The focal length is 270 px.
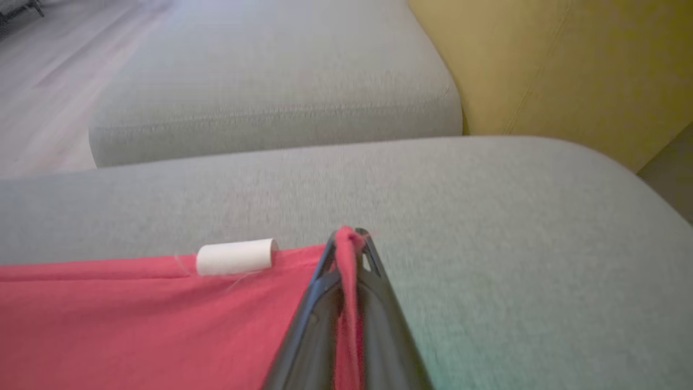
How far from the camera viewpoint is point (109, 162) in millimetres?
360

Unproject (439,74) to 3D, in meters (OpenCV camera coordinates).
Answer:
(0.135, -0.208, 0.386)

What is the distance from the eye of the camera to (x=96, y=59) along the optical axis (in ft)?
4.180

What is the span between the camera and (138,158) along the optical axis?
35.6 centimetres

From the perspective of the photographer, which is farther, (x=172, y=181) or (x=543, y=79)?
(x=543, y=79)

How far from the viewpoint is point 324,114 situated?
34.6cm

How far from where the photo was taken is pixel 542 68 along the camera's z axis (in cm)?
29.5

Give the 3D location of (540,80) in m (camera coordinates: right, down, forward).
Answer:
(0.227, -0.159, 0.304)

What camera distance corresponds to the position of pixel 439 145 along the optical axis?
0.262 meters

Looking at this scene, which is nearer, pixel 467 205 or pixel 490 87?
pixel 467 205

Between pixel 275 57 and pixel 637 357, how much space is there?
18.35 inches

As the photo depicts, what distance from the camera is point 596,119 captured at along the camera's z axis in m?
0.327

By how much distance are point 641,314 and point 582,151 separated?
0.179 metres

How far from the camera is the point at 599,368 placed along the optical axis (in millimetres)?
129

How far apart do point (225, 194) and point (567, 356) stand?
0.787 ft

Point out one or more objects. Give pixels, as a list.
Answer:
- small white tag (236,255)

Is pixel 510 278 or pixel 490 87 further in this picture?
pixel 490 87
